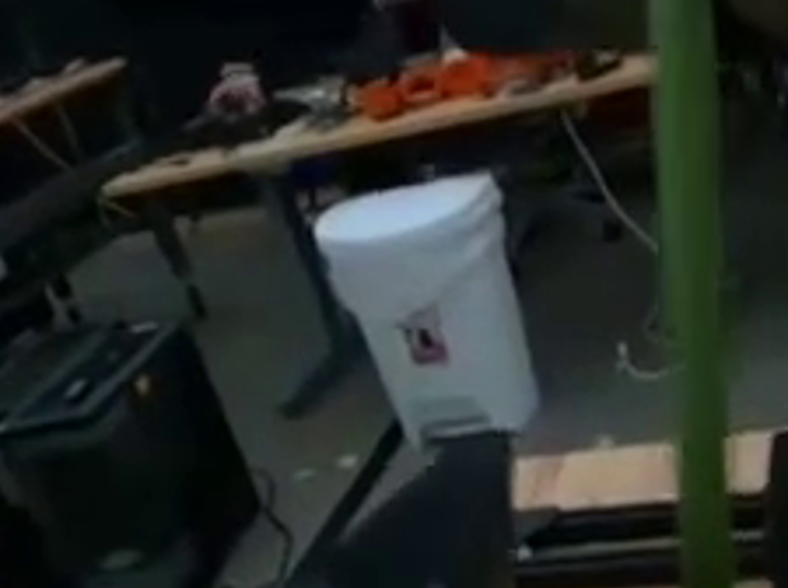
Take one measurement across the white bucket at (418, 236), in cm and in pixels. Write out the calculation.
True size ≈ 36.8 cm
Opposite edges: (362, 327), (513, 297)
Size in pixels = √((513 - 362)² + (327 - 297)²) = 154 px
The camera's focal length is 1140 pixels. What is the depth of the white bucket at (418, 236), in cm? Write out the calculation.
Depth = focal length · true size / size in pixels = 1140 · 36.8 / 154 = 272.4 cm
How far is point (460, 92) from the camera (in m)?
2.829
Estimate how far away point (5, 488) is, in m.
2.417
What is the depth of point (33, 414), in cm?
229.4
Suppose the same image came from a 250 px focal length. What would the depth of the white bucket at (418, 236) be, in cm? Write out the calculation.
Depth = focal length · true size / size in pixels = 250 · 36.8 / 154 = 59.7 cm
